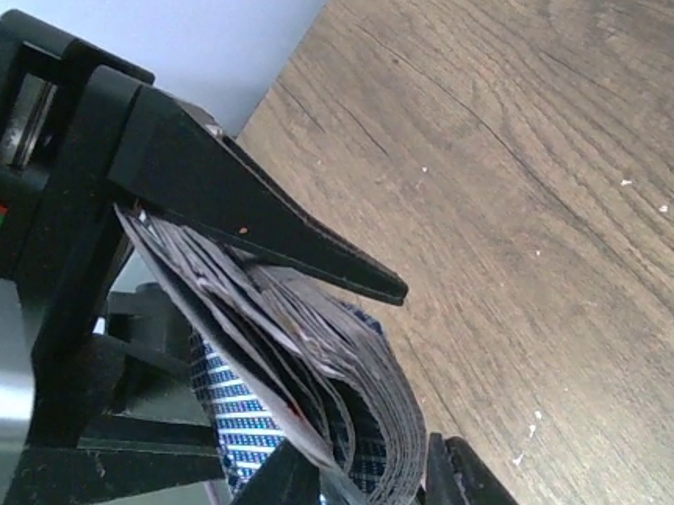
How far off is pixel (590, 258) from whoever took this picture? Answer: Looks like 331 millimetres.
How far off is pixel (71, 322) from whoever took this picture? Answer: Looks like 156 millimetres.
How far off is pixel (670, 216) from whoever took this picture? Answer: Looks like 304 millimetres.
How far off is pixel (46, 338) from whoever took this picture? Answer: Looks like 127 millimetres.
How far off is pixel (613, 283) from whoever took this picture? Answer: Looks like 318 millimetres.
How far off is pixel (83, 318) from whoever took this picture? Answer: Looks like 165 millimetres.
